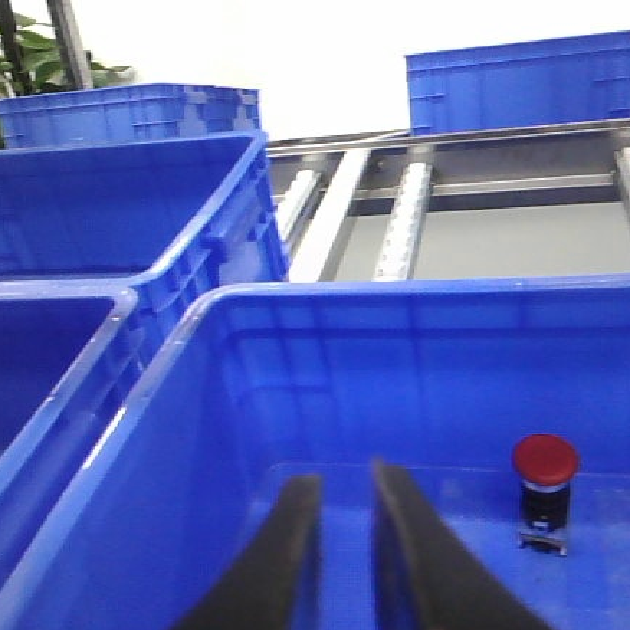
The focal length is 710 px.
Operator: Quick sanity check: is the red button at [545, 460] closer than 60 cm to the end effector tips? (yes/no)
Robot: Yes.
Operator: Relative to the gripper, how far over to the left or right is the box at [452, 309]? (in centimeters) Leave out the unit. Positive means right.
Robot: 7.1
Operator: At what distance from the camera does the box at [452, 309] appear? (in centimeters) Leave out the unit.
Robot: 44.9
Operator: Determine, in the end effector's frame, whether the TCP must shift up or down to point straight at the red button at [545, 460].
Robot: down
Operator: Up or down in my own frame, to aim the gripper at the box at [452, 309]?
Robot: down
